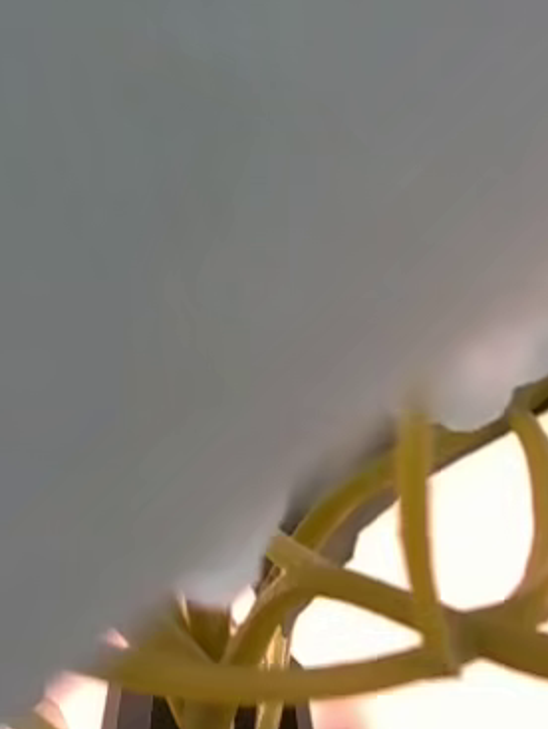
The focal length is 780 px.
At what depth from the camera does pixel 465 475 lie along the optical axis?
306 mm

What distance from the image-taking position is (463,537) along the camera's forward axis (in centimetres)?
31.4

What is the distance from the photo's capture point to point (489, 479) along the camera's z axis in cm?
30.6

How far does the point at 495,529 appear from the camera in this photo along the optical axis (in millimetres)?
313

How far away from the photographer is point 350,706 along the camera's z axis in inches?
13.40

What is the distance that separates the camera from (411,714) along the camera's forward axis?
13.42 inches
